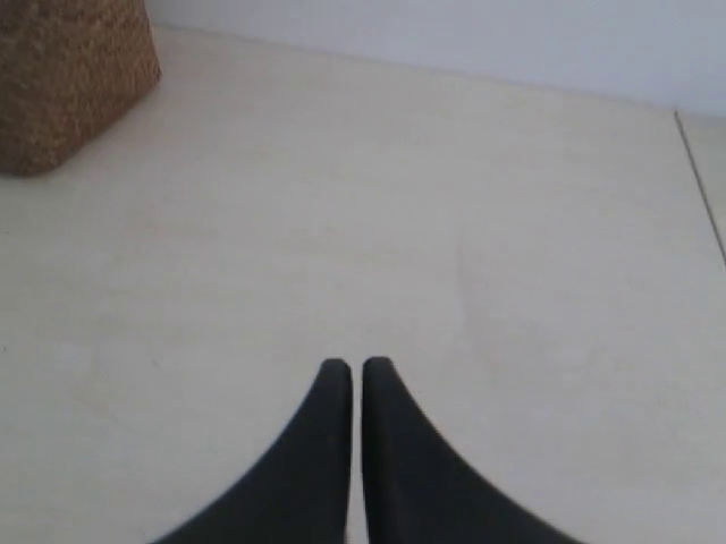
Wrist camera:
* **distance from camera to pixel (x=438, y=112):** 56.8 centimeters
* **viewer distance to pixel (x=463, y=406):** 40.4 centimeters
* **closer: pixel (x=220, y=62) or pixel (x=82, y=82):** pixel (x=82, y=82)
* **camera-to-pixel (x=125, y=472) distance:** 35.2 centimeters
